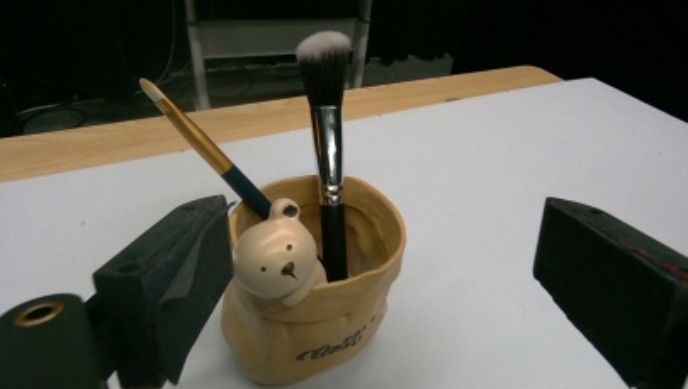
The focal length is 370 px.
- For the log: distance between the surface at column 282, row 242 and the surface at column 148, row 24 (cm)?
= 166.3
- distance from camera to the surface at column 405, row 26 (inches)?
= 89.1
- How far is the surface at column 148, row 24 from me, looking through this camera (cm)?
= 144.1
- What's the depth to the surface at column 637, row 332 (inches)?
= 2.5
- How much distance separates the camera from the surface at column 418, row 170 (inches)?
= 13.0
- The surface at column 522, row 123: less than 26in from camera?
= Yes
